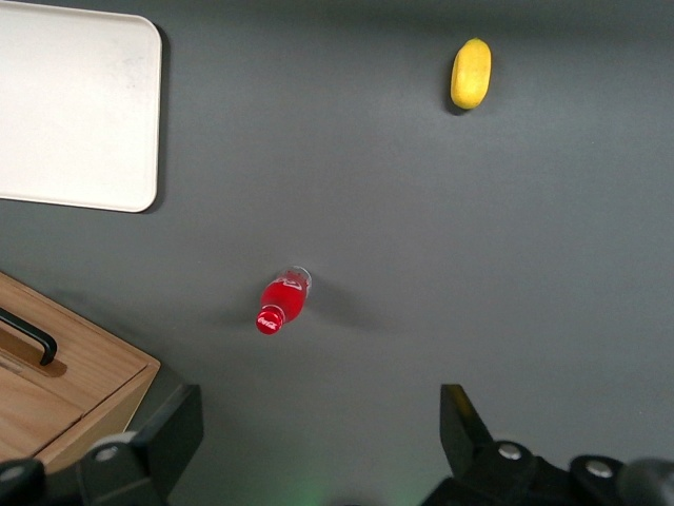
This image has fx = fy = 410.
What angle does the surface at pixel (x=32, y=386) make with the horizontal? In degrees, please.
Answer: ~83 deg
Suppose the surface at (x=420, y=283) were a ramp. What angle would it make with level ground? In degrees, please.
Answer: ~0 deg
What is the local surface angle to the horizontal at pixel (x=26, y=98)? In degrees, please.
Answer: ~2 deg
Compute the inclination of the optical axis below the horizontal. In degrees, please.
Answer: ~80 deg
